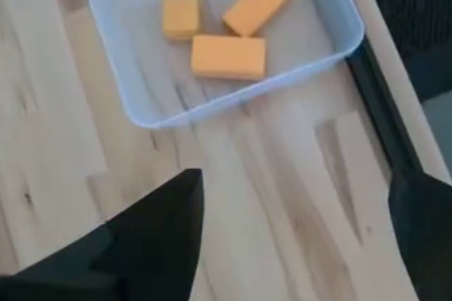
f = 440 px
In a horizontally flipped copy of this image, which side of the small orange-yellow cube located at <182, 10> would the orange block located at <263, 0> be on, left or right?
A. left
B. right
A
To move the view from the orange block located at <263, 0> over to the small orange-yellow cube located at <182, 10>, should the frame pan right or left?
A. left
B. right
A
